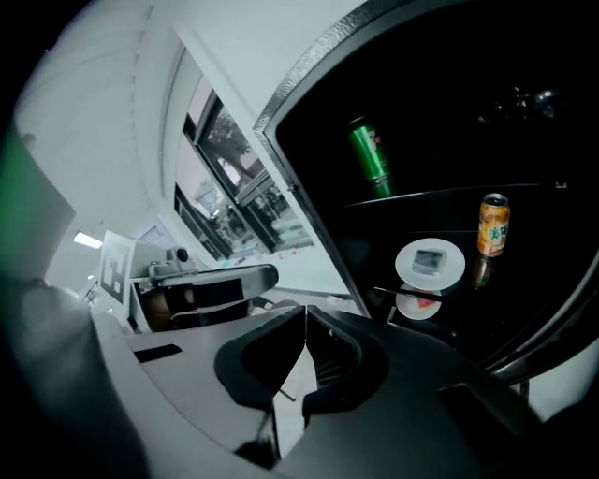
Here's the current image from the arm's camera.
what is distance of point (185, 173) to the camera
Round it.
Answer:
162 cm
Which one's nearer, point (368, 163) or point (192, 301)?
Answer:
Point (192, 301)
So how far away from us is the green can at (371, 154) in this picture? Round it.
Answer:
22 cm
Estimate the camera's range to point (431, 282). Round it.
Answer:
21 cm
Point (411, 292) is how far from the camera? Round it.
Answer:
23 cm
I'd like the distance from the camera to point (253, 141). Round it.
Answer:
56 cm
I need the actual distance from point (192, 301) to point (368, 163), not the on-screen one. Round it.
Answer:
31 cm
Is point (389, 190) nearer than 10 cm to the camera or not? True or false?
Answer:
False
